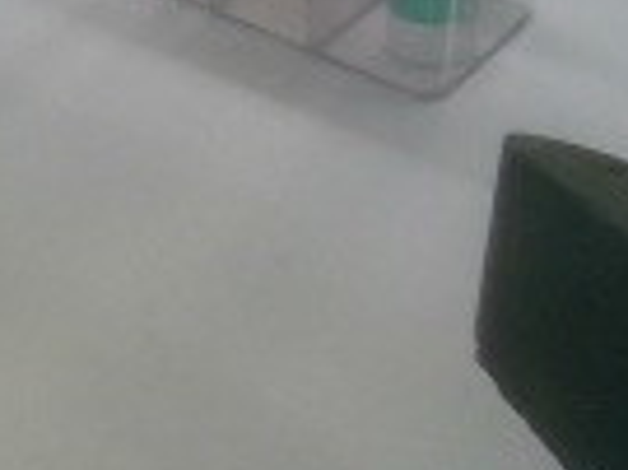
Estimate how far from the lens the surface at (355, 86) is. around 31.1 cm
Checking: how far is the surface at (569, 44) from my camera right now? around 32.5 cm
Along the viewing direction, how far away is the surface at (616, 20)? around 33.2 cm
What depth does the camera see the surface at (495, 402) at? around 23.5 cm
